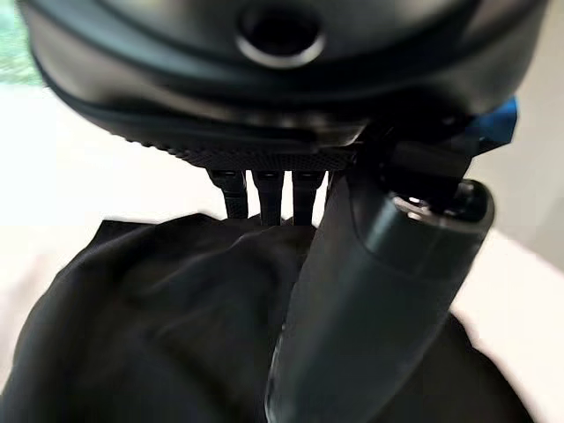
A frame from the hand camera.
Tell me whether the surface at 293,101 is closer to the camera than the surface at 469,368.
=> yes
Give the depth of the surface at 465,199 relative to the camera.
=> 2.6 in
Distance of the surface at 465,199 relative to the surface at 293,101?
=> 1.9 in
